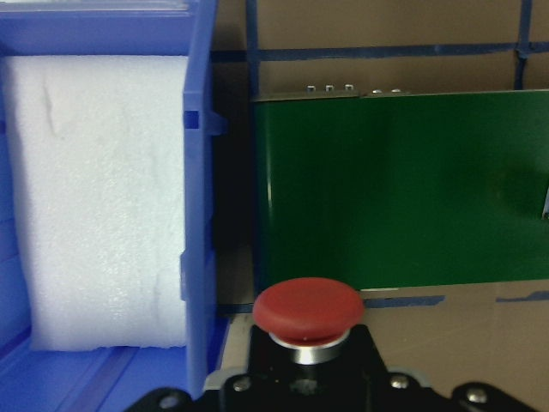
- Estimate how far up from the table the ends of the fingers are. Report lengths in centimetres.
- 22.6 centimetres.
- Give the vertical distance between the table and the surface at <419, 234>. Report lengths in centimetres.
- 7.2 centimetres.
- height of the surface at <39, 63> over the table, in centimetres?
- 2.6 centimetres.
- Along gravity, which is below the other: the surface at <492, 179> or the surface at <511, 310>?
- The surface at <511, 310>.
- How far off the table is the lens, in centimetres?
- 37.4 centimetres.
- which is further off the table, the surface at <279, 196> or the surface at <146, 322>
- The surface at <279, 196>.
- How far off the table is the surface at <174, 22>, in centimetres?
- 5.8 centimetres.
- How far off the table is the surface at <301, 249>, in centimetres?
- 7.3 centimetres.
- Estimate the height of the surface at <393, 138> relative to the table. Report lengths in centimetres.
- 7.1 centimetres.
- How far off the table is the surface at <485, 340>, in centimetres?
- 0.0 centimetres.
